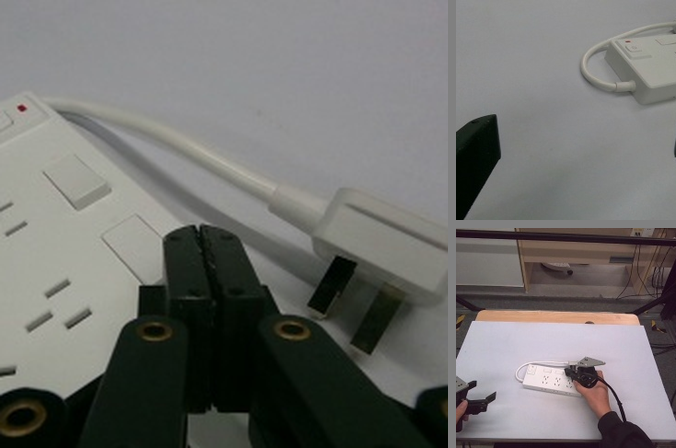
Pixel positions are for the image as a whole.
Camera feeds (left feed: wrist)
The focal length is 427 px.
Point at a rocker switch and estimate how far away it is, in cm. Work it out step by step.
Location: (133, 243)
Edge pixels: (125, 265), (158, 234)
Size in the image = √((158 − 125)² + (265 − 234)²) = 45 px
Actual size ≈ 1.3 cm
Depth = focal length × actual size ÷ size in the image = 427 × 1.3 ÷ 45 = 12.3 cm
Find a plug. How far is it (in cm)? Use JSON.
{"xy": [396, 247], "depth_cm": 10.4}
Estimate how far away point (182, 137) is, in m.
0.155
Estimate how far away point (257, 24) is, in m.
0.261
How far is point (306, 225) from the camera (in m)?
0.125
